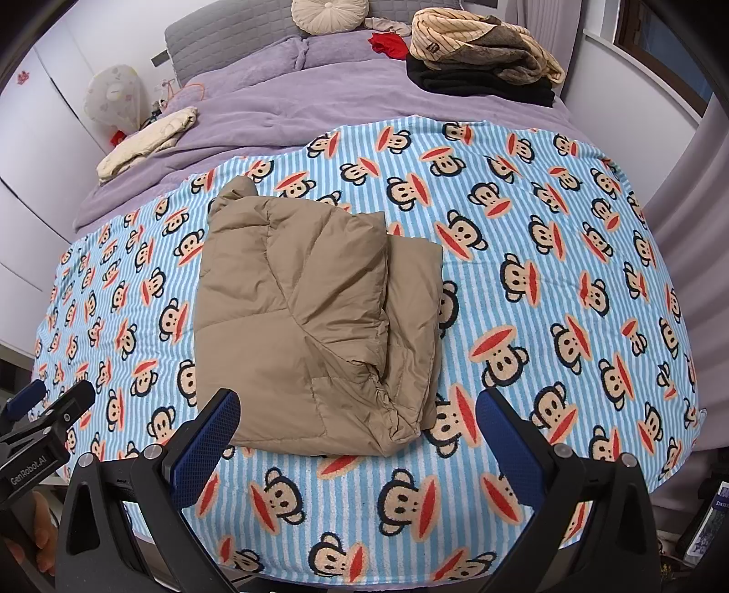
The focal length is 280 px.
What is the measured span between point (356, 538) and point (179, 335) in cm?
41.0

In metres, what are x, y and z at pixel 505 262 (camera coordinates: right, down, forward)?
(0.220, -0.072, 0.372)

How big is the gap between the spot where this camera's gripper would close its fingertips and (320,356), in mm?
131

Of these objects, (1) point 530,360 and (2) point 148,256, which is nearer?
(1) point 530,360

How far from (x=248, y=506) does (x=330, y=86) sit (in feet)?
3.250

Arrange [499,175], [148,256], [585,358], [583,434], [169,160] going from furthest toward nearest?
[169,160]
[148,256]
[499,175]
[585,358]
[583,434]

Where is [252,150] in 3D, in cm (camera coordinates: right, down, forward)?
(-25.7, -39.7, 57.4)

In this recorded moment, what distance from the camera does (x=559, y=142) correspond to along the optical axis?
0.440 metres

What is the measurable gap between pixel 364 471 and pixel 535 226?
1.489ft

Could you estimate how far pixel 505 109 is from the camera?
52.1 centimetres

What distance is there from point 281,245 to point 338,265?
0.251 feet

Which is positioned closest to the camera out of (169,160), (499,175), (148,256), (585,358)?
(585,358)

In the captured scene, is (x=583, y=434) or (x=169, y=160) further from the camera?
(x=169, y=160)

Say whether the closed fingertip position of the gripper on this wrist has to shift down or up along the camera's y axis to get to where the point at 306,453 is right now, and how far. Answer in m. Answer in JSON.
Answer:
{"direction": "down", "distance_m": 0.104}

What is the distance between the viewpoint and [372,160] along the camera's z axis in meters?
0.483

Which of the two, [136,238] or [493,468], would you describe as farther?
[136,238]

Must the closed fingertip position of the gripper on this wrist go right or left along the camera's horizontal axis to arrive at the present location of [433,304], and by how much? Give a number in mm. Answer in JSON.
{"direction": "right", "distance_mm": 77}

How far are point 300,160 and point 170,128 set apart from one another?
1.972 feet

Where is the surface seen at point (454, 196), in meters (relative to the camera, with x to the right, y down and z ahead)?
(0.163, -0.193, 0.424)

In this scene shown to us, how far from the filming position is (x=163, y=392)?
365 mm

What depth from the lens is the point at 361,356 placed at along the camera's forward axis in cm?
25.0

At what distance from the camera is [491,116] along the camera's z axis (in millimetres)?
511

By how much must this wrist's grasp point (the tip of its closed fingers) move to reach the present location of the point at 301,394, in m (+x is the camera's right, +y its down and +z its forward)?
(-0.052, 0.040, 0.119)

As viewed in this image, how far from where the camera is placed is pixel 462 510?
0.239m

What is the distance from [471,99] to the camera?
54.9cm

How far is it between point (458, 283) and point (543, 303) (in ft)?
0.450

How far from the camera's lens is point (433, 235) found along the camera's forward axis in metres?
0.401
